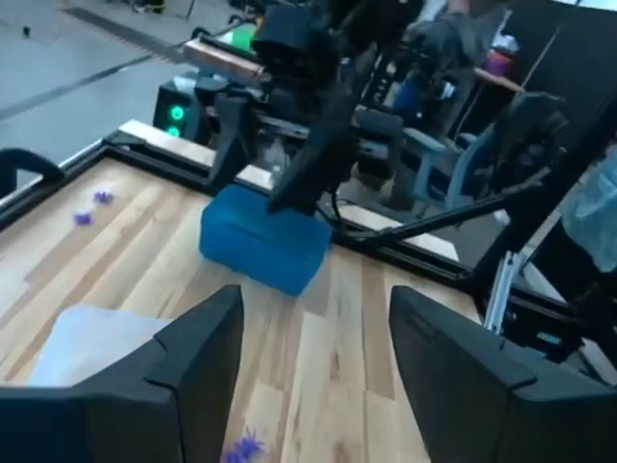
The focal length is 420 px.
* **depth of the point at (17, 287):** 44 cm
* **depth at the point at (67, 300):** 46 cm
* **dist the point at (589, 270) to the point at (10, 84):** 380 cm
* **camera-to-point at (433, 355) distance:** 8 cm
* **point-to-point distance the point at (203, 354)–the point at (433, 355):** 4 cm
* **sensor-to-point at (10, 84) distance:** 257 cm
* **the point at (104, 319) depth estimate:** 39 cm
